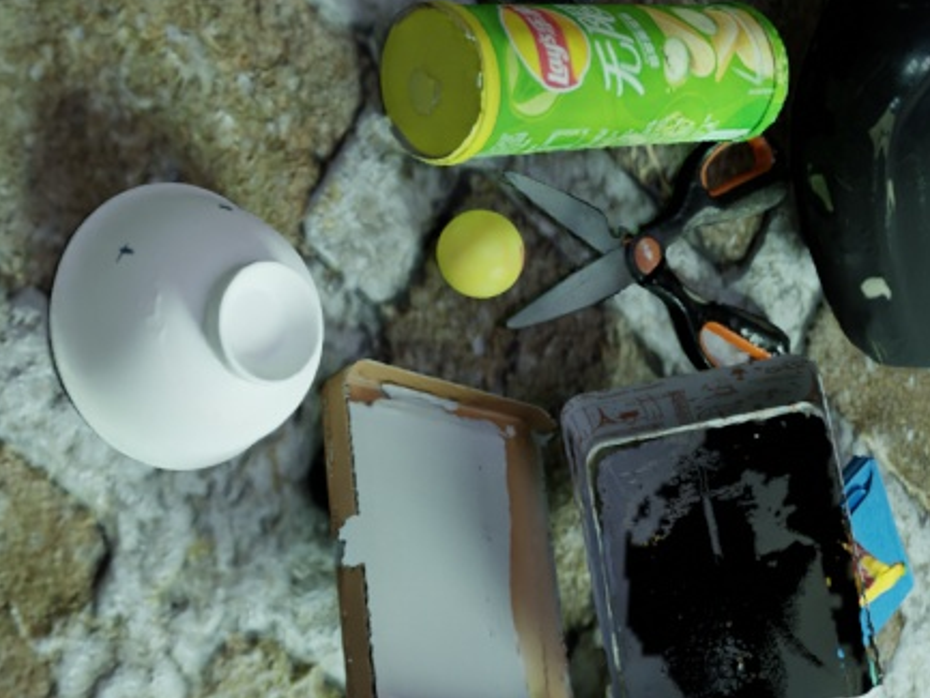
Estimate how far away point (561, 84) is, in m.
0.91
